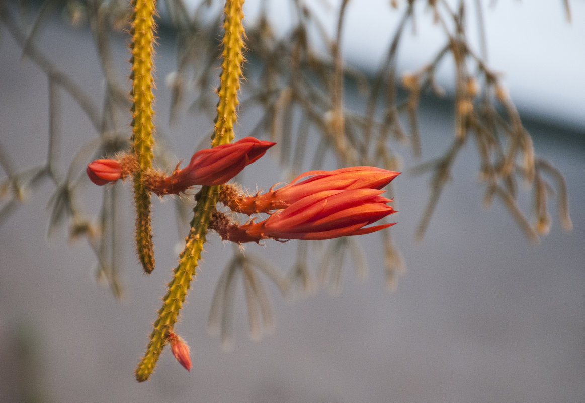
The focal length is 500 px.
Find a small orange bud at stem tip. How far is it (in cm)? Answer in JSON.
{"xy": [180, 350], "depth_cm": 20.1}
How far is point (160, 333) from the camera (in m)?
0.203
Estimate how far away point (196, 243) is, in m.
0.202
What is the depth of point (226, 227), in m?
0.210
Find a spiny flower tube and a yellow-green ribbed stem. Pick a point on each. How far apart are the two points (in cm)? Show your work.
Spiny flower tube: at (308, 189), depth ≈ 19.6 cm
Yellow-green ribbed stem: at (178, 283), depth ≈ 20.1 cm
Difference in the image plane ≈ 6.5 cm
Depth difference = 20.1 - 19.6 = 0.5 cm
Total distance = sqrt(difference in the image plane^2 + depth difference^2) = sqrt(6.5^2 + 0.5^2) = 6.5 cm
